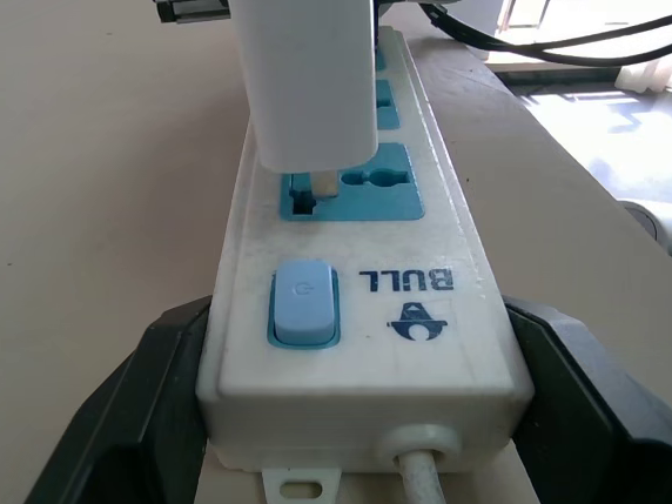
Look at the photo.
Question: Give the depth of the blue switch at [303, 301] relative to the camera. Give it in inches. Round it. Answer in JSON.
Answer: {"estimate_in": 3}

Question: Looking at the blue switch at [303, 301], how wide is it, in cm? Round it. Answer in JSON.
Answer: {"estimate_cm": 1}

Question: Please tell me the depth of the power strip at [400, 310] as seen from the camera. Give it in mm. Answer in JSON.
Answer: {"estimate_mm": 88}

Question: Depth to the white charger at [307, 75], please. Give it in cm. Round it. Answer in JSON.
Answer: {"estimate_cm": 7}

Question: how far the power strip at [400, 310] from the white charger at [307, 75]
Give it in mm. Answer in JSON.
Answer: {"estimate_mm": 45}

